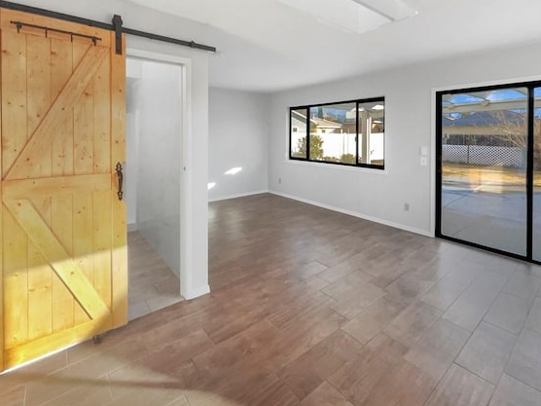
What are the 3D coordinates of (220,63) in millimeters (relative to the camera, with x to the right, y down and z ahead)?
(-764, -2103, 4494)

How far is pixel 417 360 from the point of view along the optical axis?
2.06m

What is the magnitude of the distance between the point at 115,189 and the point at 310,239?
117 inches

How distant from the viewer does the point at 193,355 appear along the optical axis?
2.05 metres

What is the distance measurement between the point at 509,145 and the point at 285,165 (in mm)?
4442

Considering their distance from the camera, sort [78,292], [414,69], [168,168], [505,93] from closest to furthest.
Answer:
[78,292], [168,168], [505,93], [414,69]

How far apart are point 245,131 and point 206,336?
19.4ft

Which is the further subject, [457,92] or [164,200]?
[457,92]

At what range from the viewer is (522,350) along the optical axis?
2.20 meters

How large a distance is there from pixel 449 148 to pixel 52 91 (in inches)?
187

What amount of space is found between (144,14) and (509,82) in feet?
13.6

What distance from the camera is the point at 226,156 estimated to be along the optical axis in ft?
23.7

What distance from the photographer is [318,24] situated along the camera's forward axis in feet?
9.47

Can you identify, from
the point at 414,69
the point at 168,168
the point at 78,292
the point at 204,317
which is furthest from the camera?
the point at 414,69

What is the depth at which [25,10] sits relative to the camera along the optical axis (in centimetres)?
176

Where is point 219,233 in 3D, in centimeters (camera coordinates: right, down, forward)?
(-81, 47, 472)

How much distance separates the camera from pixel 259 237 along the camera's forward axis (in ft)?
15.0

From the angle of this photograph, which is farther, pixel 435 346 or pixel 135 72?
pixel 135 72

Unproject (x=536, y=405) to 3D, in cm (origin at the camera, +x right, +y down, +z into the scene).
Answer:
(146, 111, 174)

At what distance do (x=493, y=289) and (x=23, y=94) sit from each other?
4.22m

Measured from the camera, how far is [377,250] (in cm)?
408

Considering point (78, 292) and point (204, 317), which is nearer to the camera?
point (78, 292)

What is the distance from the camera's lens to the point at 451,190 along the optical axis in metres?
4.54
